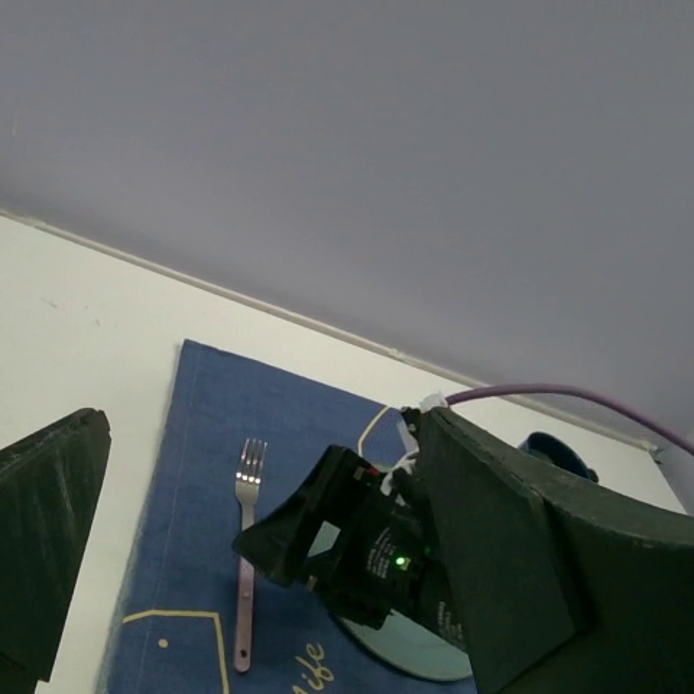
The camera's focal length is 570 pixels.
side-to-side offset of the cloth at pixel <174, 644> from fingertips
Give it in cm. 7.6 to the left
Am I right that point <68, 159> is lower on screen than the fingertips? no
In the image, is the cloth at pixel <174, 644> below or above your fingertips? below
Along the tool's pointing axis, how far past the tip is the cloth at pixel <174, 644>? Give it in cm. 1.3
